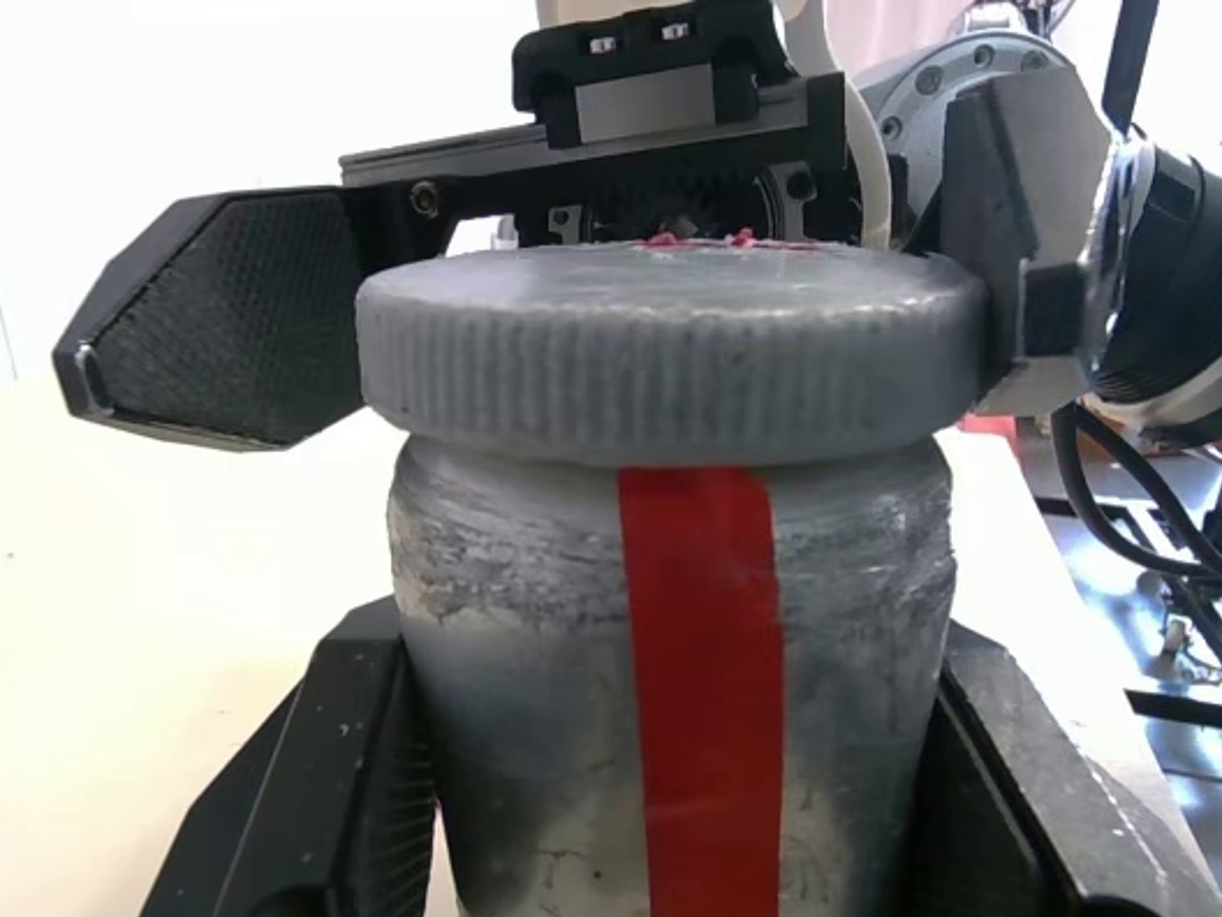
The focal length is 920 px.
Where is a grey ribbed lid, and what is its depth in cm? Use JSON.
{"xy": [626, 357], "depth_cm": 5.6}
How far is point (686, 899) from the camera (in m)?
0.069
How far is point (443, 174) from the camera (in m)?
0.126
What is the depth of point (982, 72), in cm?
18.6
